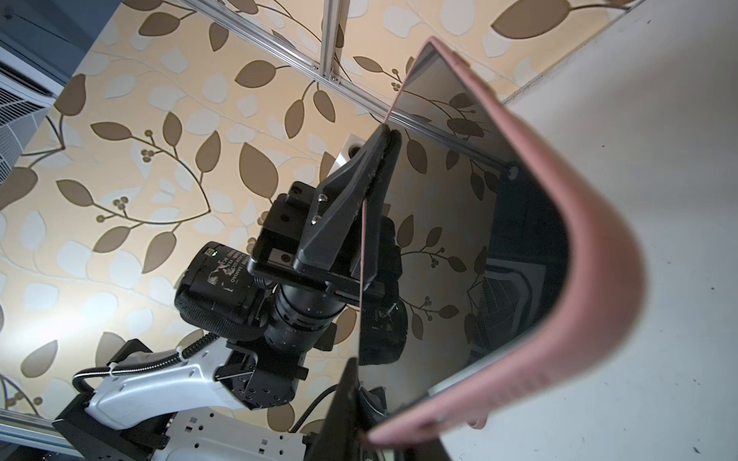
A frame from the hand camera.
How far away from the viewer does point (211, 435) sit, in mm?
About 358 millimetres.
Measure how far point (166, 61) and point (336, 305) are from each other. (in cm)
About 86.5 centimetres.
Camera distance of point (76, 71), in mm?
About 635 millimetres.
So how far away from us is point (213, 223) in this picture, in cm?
About 69.1 centimetres.
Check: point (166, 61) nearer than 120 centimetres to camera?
Yes.
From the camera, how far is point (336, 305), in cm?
About 19.1 centimetres.
